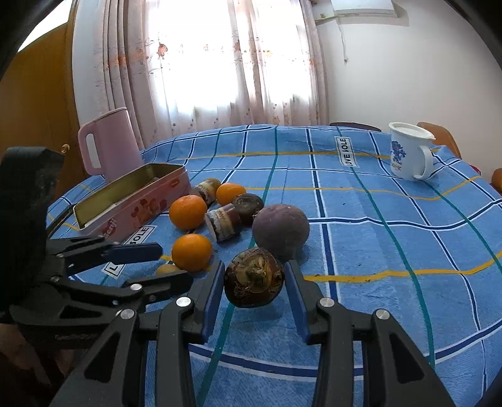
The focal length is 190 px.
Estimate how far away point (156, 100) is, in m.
0.911
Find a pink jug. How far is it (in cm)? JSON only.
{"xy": [107, 141], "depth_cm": 40.1}
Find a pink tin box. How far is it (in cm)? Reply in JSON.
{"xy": [129, 201], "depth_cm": 22.4}
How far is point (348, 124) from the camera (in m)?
1.809
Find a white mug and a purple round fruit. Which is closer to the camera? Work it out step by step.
White mug: at (410, 141), depth ~ 23.2 cm
Purple round fruit: at (281, 228), depth ~ 15.3 cm
Compare the depths: 15.3 < 23.2
Closer to the camera: purple round fruit
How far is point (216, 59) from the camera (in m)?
1.038
